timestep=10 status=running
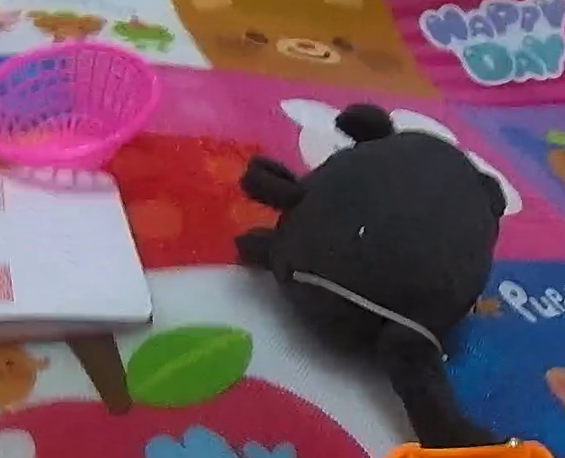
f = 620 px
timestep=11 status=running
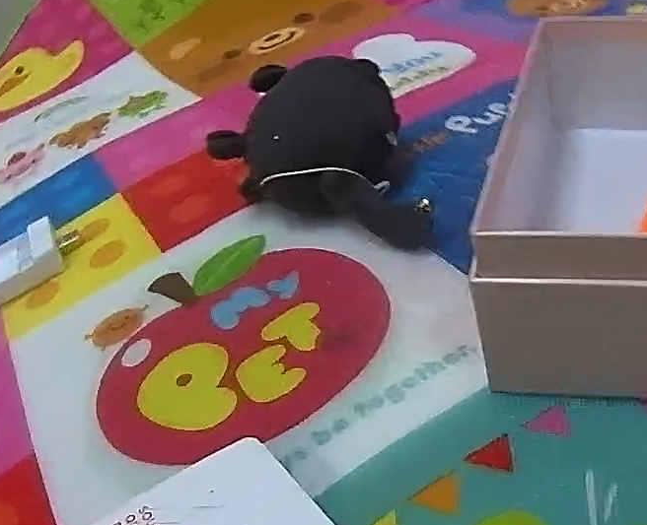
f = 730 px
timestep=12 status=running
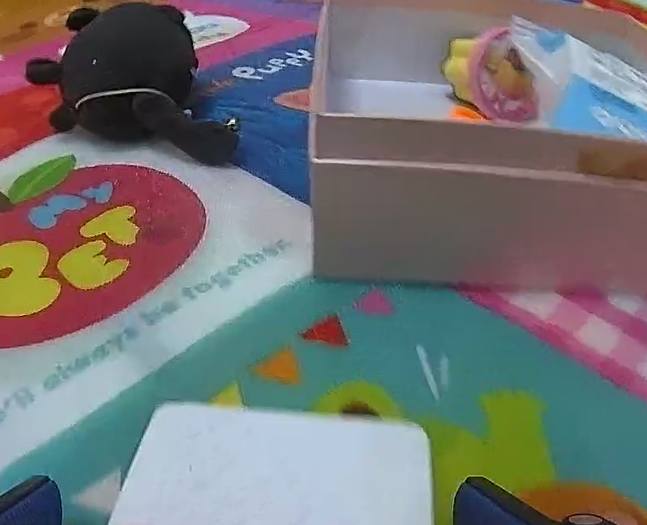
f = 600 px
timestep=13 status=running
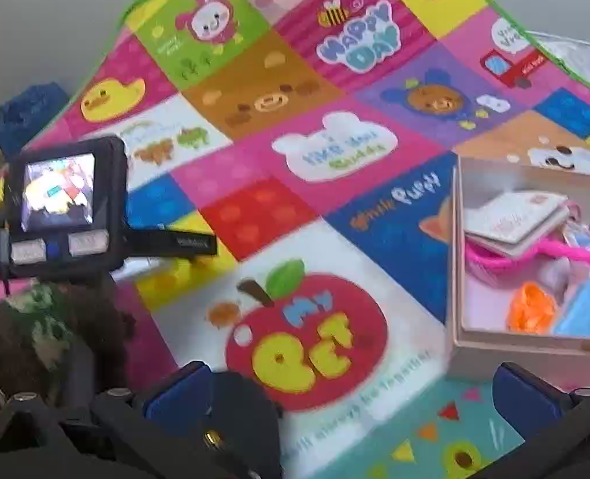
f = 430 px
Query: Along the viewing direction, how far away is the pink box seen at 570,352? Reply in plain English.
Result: The pink box seen at 570,352 is at a depth of 239mm.
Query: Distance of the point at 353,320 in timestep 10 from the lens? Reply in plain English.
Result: The distance from the camera to the point at 353,320 in timestep 10 is 186mm.
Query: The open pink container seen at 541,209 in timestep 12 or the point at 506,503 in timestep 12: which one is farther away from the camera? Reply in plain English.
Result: Of the open pink container seen at 541,209 in timestep 12 and the point at 506,503 in timestep 12, the camera is farther from the open pink container seen at 541,209 in timestep 12.
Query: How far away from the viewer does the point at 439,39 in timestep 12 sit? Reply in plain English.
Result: Along the camera's viewing axis, the point at 439,39 in timestep 12 is 360mm out.
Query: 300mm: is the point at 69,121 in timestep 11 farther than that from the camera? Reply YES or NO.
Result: YES
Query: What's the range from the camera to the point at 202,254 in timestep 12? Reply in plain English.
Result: The picture puts the point at 202,254 in timestep 12 at a depth of 239mm.
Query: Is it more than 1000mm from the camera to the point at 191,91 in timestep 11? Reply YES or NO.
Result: NO
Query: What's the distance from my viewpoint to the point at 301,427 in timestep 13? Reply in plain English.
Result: The distance from the camera to the point at 301,427 in timestep 13 is 282mm.
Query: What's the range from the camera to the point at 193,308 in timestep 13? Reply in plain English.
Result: The camera is separated from the point at 193,308 in timestep 13 by 371mm.
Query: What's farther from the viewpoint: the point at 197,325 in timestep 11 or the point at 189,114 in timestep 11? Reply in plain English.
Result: Measured from the camera, the farther of the point at 197,325 in timestep 11 and the point at 189,114 in timestep 11 is the point at 189,114 in timestep 11.
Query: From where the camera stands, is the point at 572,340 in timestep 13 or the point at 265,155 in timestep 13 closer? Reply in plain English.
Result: Of the point at 572,340 in timestep 13 and the point at 265,155 in timestep 13, the camera is closer to the point at 572,340 in timestep 13.
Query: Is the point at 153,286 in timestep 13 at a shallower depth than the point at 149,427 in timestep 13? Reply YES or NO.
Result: NO
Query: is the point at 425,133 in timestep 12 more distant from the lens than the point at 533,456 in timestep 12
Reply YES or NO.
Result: YES
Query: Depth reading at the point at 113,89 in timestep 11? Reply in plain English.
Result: From the lens, the point at 113,89 in timestep 11 is about 679mm away.
